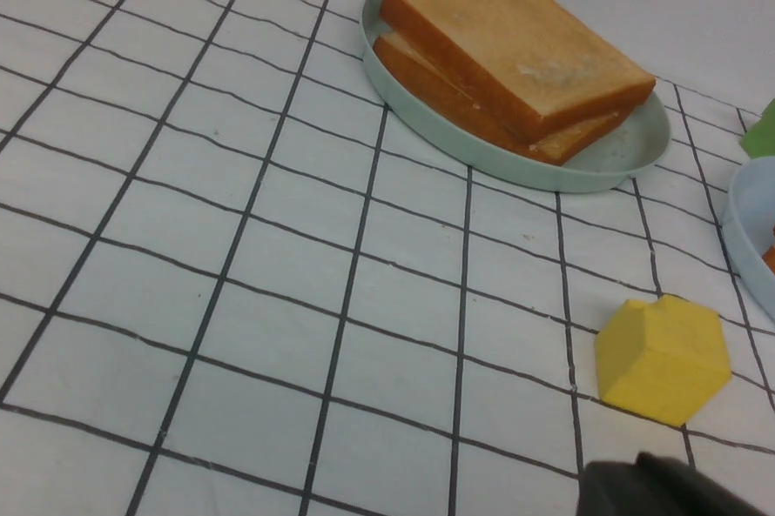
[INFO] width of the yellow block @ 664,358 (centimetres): 5.2
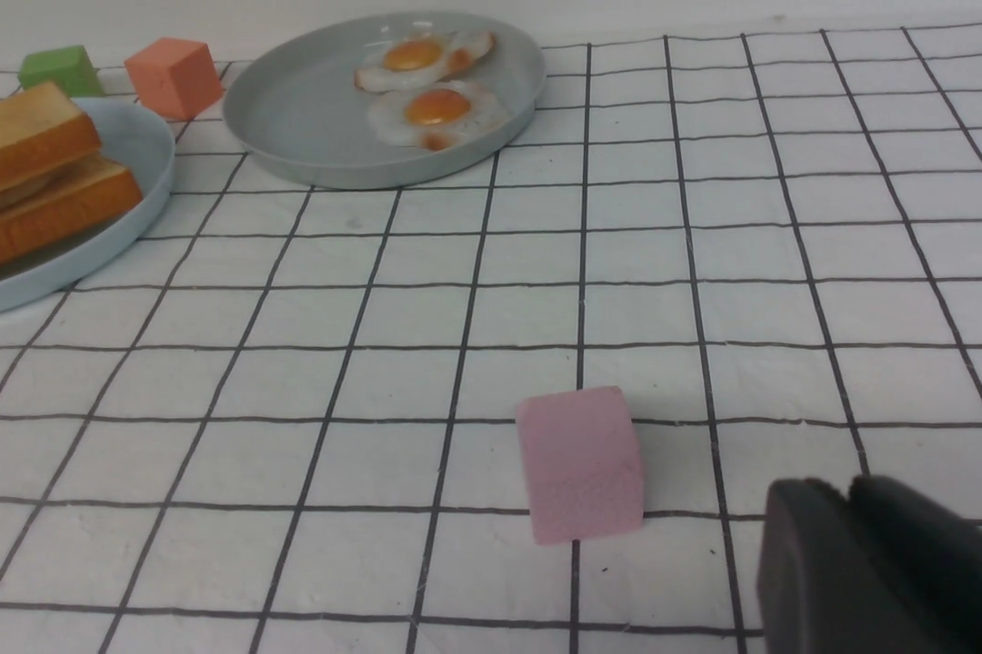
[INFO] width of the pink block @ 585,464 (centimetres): 3.5
